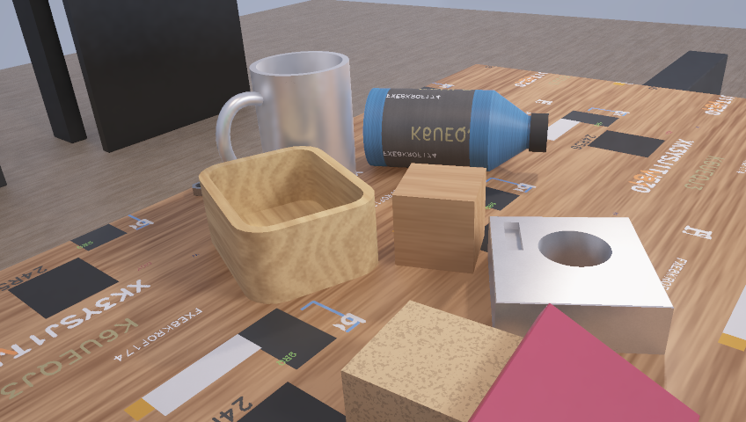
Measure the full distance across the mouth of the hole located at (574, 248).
0.04 m
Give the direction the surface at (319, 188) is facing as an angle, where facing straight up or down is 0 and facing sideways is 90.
90 degrees
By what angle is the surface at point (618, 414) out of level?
27 degrees
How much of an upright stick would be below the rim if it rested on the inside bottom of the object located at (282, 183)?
0.04 m
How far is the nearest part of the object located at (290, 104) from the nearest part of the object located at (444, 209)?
0.08 m
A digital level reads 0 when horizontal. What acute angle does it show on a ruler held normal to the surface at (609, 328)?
0 degrees
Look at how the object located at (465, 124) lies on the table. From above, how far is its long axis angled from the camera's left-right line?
15 degrees
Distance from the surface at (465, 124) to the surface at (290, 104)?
0.13 m
